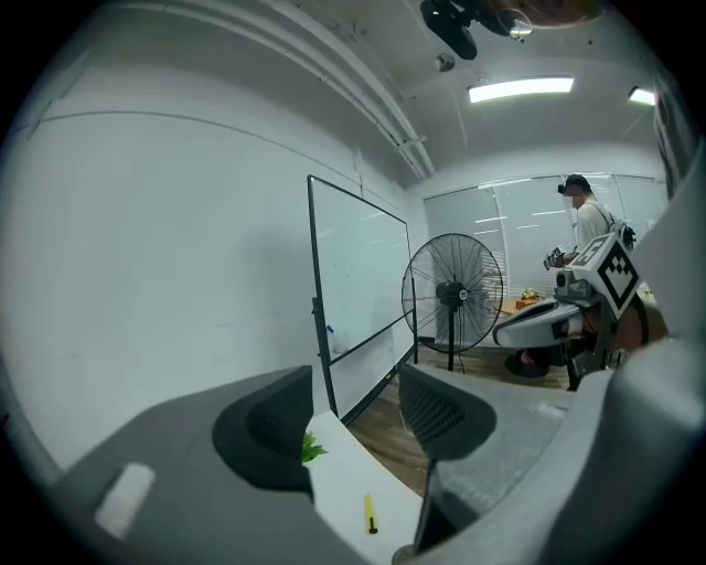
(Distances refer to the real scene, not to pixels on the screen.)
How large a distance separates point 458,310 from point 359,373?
3.022 feet

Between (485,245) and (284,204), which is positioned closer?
(284,204)

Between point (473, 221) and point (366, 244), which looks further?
point (473, 221)

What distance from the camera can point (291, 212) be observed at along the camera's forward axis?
3.073 feet

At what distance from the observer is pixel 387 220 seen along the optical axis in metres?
1.272

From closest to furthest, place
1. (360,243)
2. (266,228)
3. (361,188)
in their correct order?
(266,228) → (360,243) → (361,188)

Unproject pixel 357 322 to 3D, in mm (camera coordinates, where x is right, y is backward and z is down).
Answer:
(20, -893, 214)

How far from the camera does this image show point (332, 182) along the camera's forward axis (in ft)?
4.037

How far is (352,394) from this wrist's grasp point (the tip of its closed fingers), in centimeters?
139.7

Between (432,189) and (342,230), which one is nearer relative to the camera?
(342,230)

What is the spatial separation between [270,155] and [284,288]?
2.749ft

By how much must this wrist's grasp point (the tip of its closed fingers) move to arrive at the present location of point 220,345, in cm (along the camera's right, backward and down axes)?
(-60.4, -48.8, 22.4)

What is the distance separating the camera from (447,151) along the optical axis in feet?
6.526

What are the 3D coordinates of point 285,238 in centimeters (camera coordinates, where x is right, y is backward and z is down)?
(-39.6, -89.8, -25.7)

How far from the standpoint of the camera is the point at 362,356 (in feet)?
4.428

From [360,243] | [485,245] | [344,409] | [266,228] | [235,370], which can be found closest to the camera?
[235,370]

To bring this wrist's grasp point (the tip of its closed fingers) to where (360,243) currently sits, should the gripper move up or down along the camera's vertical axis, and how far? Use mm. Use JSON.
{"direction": "up", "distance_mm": 289}

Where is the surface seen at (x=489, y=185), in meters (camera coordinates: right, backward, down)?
(1.874, -1.739, -1.359)

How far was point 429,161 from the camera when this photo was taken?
1.858m

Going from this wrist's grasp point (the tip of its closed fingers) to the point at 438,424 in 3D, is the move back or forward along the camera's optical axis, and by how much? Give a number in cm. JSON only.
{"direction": "back", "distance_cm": 5.6}

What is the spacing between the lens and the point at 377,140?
201.1 centimetres

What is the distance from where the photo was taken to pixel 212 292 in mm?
599

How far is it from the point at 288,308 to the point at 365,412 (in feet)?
3.710

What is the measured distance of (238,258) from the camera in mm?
697

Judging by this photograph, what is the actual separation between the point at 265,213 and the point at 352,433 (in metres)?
1.599

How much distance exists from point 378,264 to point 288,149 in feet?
3.342

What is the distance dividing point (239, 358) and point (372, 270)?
2.854 ft
